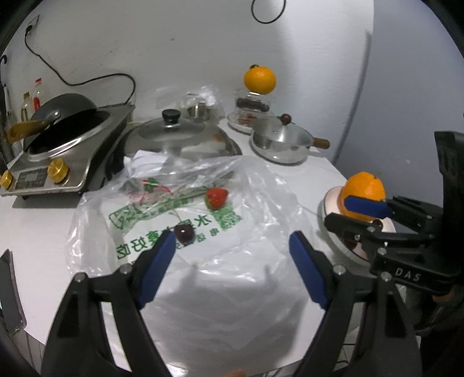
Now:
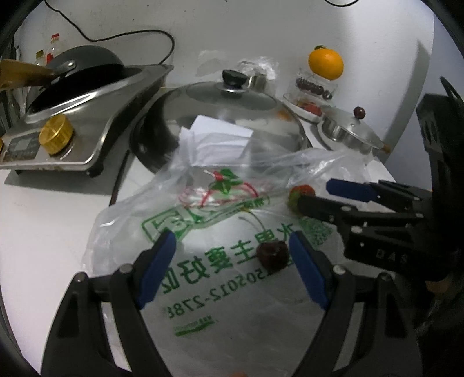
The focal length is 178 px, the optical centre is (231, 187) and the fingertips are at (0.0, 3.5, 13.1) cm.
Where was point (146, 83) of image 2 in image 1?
[113, 127]
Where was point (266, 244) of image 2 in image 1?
[179, 226]
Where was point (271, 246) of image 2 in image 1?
[182, 227]
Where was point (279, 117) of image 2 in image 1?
[212, 139]
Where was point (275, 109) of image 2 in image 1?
[209, 133]
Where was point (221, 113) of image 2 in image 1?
[164, 145]
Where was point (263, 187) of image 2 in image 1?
[176, 190]
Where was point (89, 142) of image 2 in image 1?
[79, 173]
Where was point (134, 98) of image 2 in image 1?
[105, 140]
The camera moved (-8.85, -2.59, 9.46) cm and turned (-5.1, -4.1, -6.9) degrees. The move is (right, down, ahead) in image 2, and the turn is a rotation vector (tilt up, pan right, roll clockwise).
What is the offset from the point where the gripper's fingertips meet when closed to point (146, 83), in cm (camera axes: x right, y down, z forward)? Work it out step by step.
In image 1: (113, 127)
Lens distortion: large, but it has little effect on this depth
Corrected for the turn = (113, 127) rotated by (5.1, 4.1, 6.9) degrees = (135, 99)
Shift in y = 99 − 83 = 16 px
Pixels from centre = 99 − 187 = -88 px
Depth = (focal length × move down − pixels from centre × move ahead) ÷ shift = (178 × (-2.59) − (-88) × 9.46) ÷ 16 = (-461.02 − (-832.48)) ÷ 16 = 371.46 ÷ 16 = 23.2 cm
Right of the camera ≈ -13.9 cm
Down from the camera ≈ -17.2 cm
Offset = (right, down, depth) − fingertips = (-13.9, -17.2, 23.2) − (0.0, 3.5, 13.1) = (-13.9, -20.7, 10.1) cm
If I closed now, would that point be between the fingertips? no
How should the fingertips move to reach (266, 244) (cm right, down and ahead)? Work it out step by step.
In image 1: (179, 226)
Lens distortion: too large to triangulate
Depth ≈ 14.1 cm
Right of the camera ≈ 3.0 cm
Down from the camera ≈ 4.8 cm
Offset = (right, down, depth) − fingertips = (3.0, 4.8, 14.1) − (0.0, 3.5, 13.1) = (3.0, 1.3, 1.0) cm
If I closed now, would that point be between the fingertips? maybe
